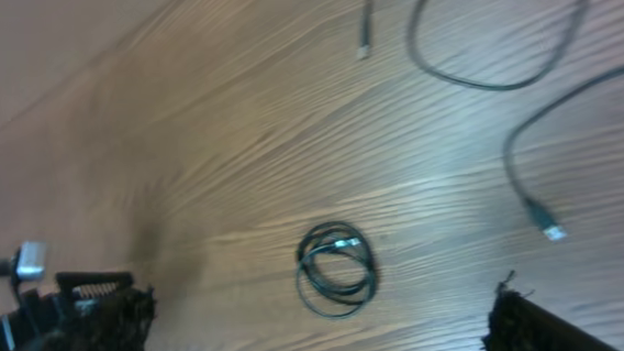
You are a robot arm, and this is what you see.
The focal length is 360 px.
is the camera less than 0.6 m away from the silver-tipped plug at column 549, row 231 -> Yes
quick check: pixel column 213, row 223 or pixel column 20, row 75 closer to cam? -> pixel column 213, row 223
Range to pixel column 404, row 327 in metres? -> 0.428
